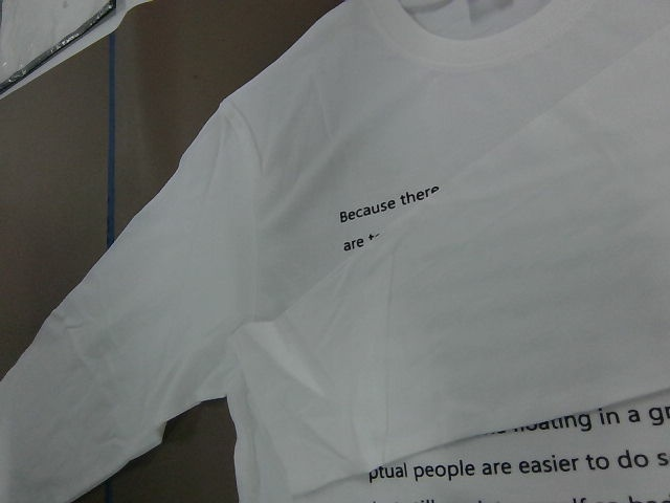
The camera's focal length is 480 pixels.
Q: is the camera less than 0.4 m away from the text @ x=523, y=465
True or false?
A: true
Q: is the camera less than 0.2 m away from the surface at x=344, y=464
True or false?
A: false
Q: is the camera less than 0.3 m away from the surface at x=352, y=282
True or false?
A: false
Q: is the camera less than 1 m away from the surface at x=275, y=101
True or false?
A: true
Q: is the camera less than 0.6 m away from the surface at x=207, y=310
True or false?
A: true
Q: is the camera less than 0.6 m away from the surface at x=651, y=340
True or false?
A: true
